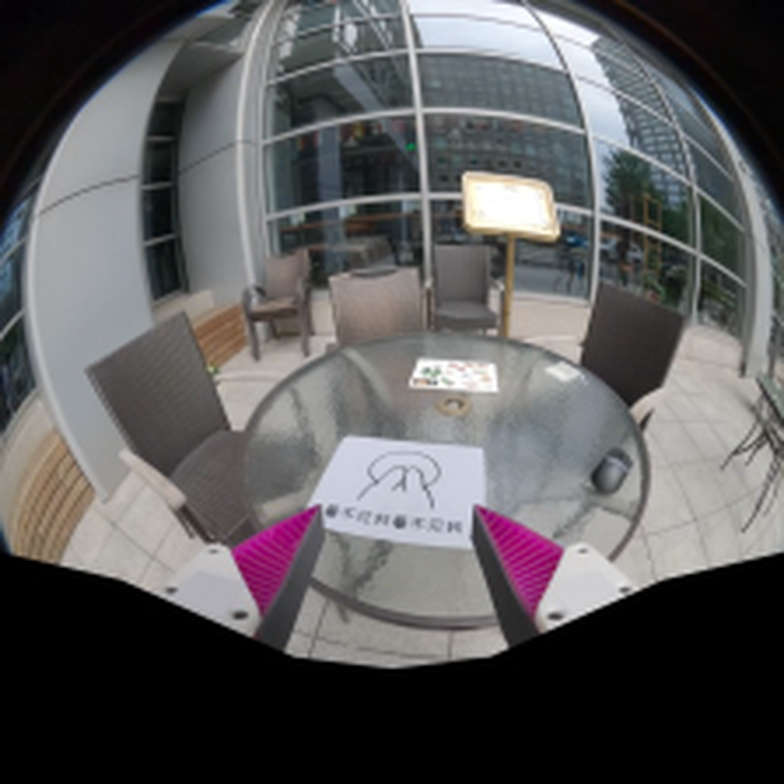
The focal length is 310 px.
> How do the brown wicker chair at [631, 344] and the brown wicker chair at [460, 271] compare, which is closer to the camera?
The brown wicker chair at [631, 344].
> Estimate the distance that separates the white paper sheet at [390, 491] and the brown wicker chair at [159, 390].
~1015 millimeters.
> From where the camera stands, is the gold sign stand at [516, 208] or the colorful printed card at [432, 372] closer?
The colorful printed card.
